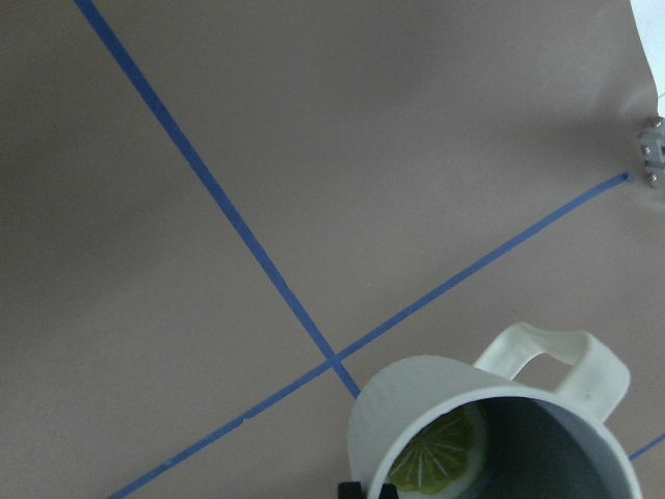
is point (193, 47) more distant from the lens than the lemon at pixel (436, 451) Yep
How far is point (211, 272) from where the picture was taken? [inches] About 16in
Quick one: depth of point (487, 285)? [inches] About 19in
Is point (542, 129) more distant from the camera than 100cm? Nope
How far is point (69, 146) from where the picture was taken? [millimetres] About 348mm
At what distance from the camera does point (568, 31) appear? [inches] About 17in
